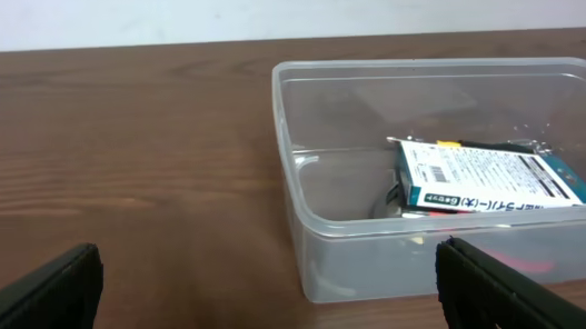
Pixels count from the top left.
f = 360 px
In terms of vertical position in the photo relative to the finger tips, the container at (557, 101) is further up.
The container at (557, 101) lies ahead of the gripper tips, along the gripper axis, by 0.268 m.
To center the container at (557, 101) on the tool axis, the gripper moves 0.281 m right and 0.062 m down.
